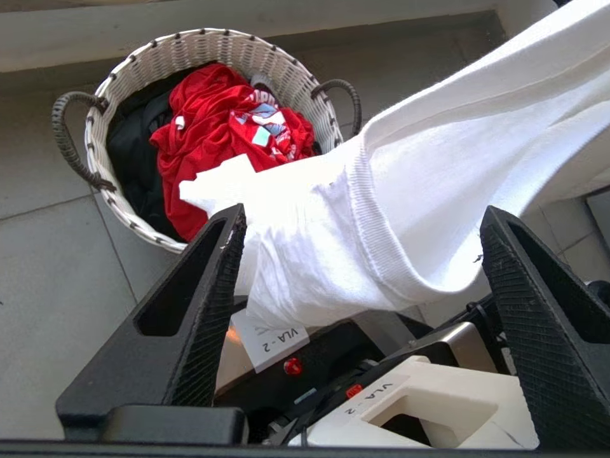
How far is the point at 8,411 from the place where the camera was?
0.759 m

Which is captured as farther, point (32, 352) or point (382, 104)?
point (382, 104)

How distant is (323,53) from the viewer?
1215 millimetres

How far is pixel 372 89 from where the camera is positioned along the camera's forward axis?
1.243m

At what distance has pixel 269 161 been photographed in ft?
2.085

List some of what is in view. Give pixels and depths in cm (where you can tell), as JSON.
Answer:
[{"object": "ribbed collar", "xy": [365, 209]}, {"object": "laundry basket", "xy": [111, 89], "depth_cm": 62.6}, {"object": "red garment", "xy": [220, 121], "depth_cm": 64.7}]

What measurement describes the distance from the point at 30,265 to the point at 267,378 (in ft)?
1.786

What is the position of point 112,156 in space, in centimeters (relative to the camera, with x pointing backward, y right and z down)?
(-64.8, -29.4, -11.0)

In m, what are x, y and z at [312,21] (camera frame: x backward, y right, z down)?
(-1.055, 0.019, -0.529)

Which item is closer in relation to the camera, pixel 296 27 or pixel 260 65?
pixel 260 65

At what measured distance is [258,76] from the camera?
752 mm

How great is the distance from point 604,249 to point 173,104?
1.431m

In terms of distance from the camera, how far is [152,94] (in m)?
0.700

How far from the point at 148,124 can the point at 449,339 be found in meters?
0.542

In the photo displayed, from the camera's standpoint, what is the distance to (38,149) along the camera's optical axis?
91.3 cm

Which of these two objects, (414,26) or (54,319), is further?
(414,26)

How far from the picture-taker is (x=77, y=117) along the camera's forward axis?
947 millimetres

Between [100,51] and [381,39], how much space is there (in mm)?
809
